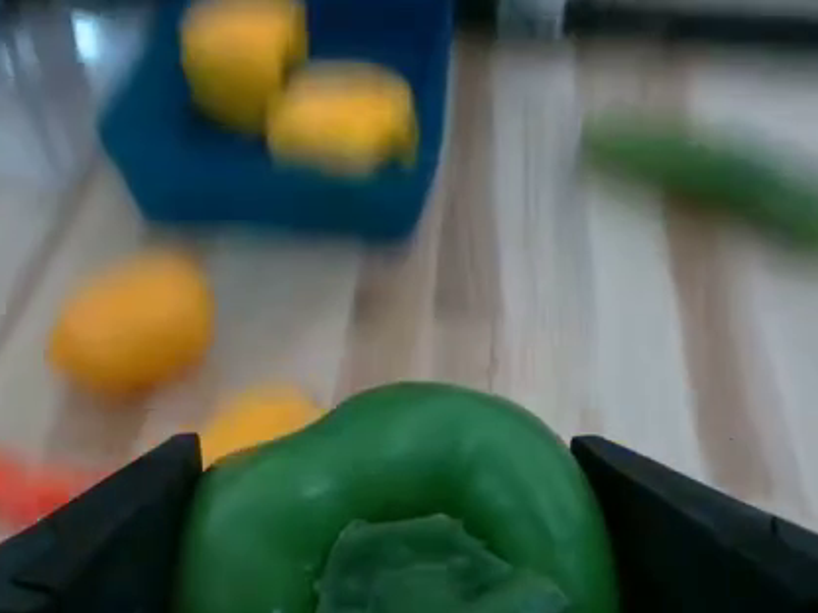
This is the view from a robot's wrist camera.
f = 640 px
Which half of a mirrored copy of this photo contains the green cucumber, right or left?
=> left
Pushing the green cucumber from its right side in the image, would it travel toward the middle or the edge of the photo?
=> the middle
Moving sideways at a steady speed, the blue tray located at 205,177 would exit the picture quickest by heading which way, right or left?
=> left
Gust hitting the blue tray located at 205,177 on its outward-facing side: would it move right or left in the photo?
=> right
